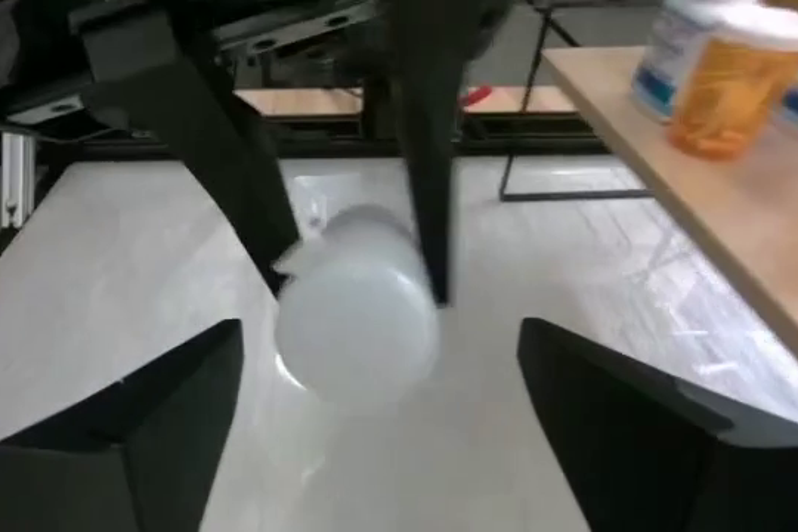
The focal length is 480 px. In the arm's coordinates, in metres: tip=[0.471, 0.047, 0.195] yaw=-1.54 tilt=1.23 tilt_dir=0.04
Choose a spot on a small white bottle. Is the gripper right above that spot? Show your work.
Small white bottle: at (690, 31)
Spot straight below the gripper: (393, 343)
Gap right in the picture ≈ 0.184 m
Gap up in the picture ≈ 0.220 m
Picture right, in the arm's axes = (cos(yaw), sin(yaw)) = (cos(-1.54), sin(-1.54)) = (0.031, -1.000)
Picture up, in the arm's axes = (-sin(yaw), cos(yaw)) = (1.000, 0.031)
Move = gap right × picture right + gap up × picture up = 0.184 × (0.031, -1.000) + 0.220 × (1.000, 0.031) = (0.226, -0.177) m
Target = tip + move = (0.471, 0.047) + (0.226, -0.177) = (0.697, -0.130) m
Distance to move = √(0.226² + (-0.177)²) = 0.287 m
Lined up (within 0.02 m)? 0.287 ≥ 0.02, so no
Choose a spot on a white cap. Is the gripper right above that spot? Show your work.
White cap: at (769, 28)
Spot straight below the gripper: (393, 343)
Gap right in the picture ≈ 0.191 m
Gap up in the picture ≈ 0.176 m
Picture right, in the arm's axes = (cos(yaw), sin(yaw)) = (cos(-1.54), sin(-1.54)) = (0.031, -1.000)
Picture up, in the arm's axes = (-sin(yaw), cos(yaw)) = (1.000, 0.031)
Move = gap right × picture right + gap up × picture up = 0.191 × (0.031, -1.000) + 0.176 × (1.000, 0.031) = (0.182, -0.186) m
Target = tip + move = (0.471, 0.047) + (0.182, -0.186) = (0.653, -0.139) m
Distance to move = √(0.182² + (-0.186)²) = 0.260 m
Lined up (within 0.02 m)? 0.260 ≥ 0.02, so no
